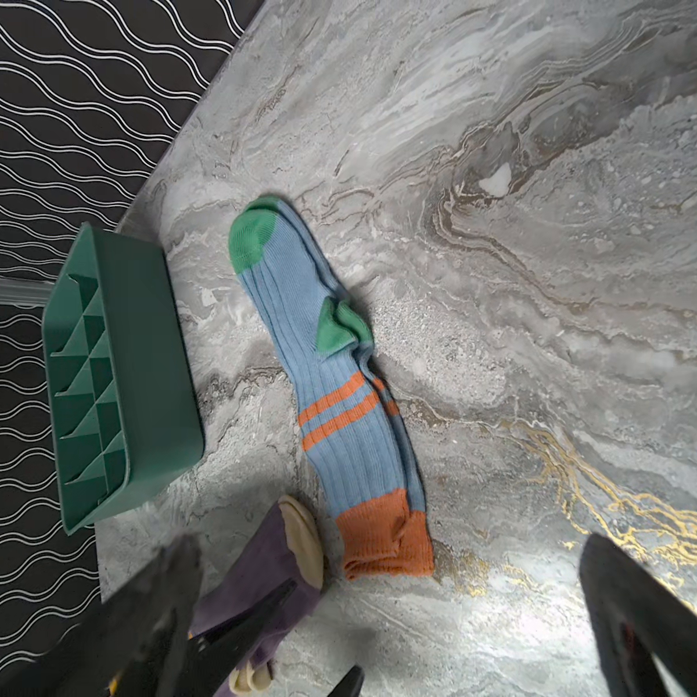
- From end to end, how long is the blue sock?
- 0.330 m.
- Say how far the green divided tray at (157, 392) is from the blue sock at (337, 392).
- They're about 0.245 m apart.
- Does the green divided tray or the blue sock sit farther from the camera?
- The green divided tray, by depth.
